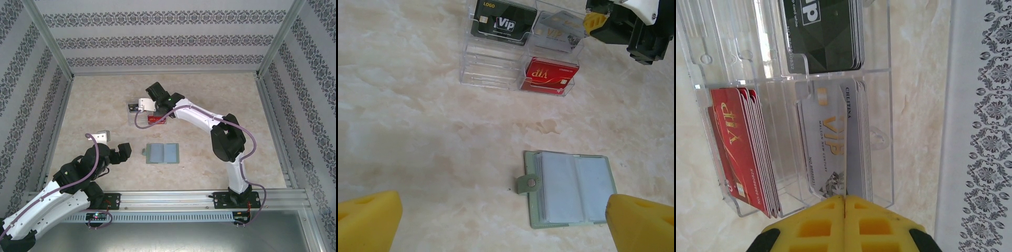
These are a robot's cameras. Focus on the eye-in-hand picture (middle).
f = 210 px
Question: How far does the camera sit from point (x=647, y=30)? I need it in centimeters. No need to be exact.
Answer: 21 centimeters.

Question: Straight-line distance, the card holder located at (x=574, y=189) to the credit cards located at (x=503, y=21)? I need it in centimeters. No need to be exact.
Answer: 27 centimeters.

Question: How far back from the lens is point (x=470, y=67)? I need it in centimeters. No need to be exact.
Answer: 34 centimeters.

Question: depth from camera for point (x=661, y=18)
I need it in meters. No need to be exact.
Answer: 0.20 meters.

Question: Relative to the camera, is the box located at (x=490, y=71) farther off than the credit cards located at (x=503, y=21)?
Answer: Yes.

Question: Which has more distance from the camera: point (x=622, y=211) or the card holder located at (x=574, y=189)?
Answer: The card holder located at (x=574, y=189).

